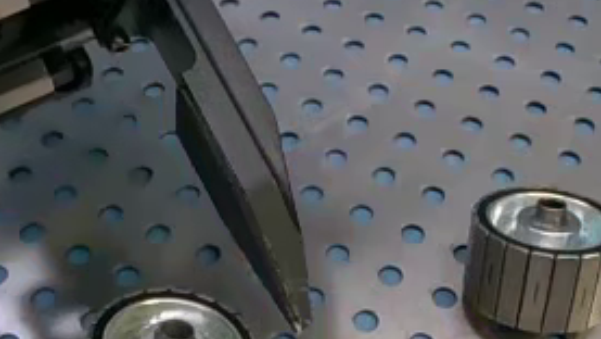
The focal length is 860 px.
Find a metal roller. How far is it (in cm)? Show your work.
Pixel: (545, 246)
Endpoints: (535, 333), (553, 189)
Span in the image = √((553 − 535)² + (333 − 189)²) = 145 px
Physical span ≈ 3.6 cm
Distance from the camera = focal length × physical span / span in the image = 860 × 3.6 / 145 = 21.4 cm
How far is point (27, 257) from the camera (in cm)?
22.7
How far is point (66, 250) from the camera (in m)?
0.229
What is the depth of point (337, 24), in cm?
27.8
